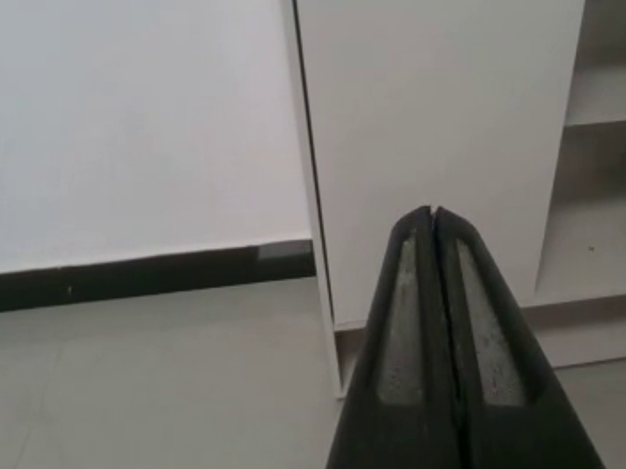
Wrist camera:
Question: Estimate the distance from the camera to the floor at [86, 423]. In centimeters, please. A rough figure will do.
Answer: The camera is 71cm from the floor at [86, 423].

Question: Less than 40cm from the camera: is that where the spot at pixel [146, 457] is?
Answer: No

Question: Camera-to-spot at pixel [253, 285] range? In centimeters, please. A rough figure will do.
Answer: 84cm.

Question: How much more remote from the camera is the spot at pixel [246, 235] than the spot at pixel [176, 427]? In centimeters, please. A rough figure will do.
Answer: About 12cm.

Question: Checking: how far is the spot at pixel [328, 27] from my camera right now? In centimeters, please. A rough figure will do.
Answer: Approximately 42cm.

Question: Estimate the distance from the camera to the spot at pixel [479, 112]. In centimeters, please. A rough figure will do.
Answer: The spot at pixel [479, 112] sits about 47cm away.

